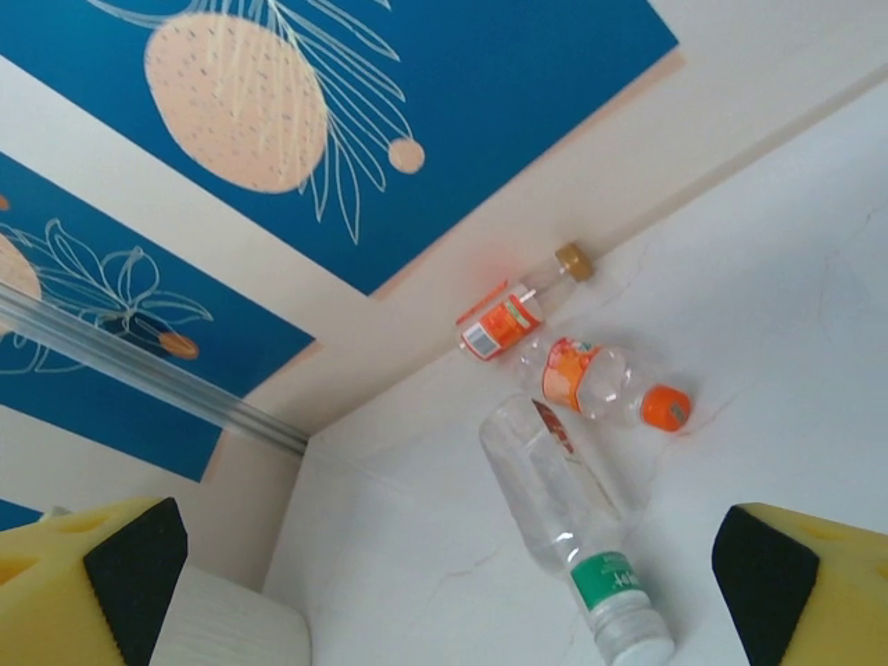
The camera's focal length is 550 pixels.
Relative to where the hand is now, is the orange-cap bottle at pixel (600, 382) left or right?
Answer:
right
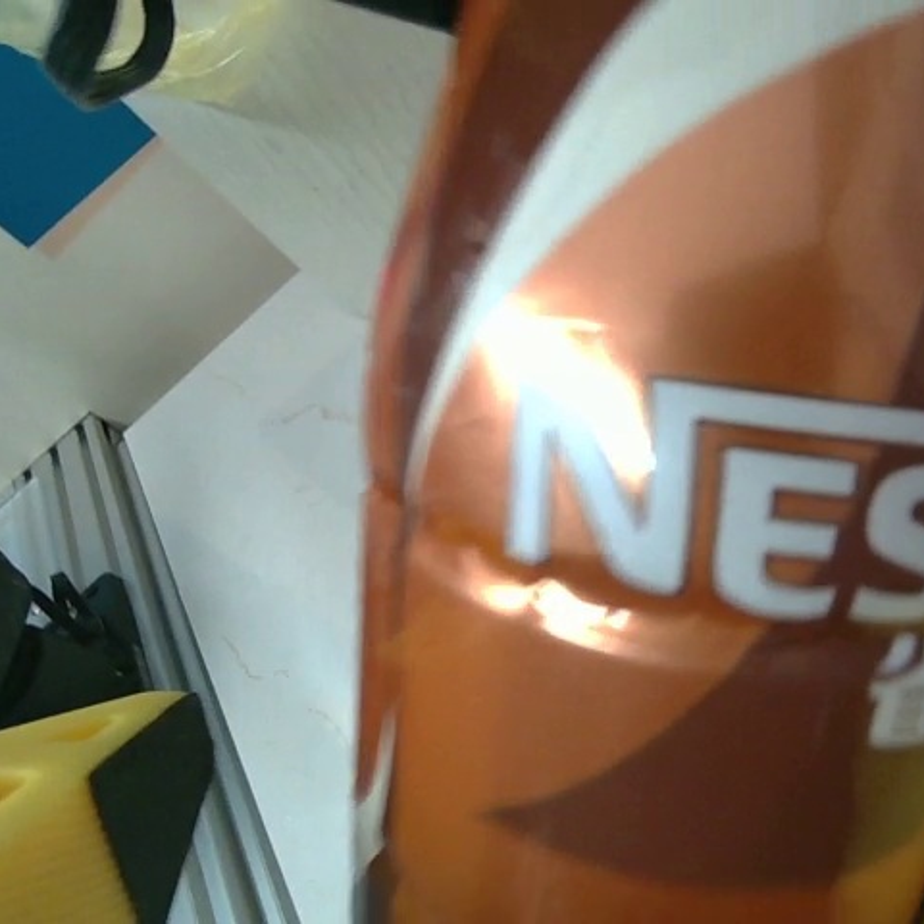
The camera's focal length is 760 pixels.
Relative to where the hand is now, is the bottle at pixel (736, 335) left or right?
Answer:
right
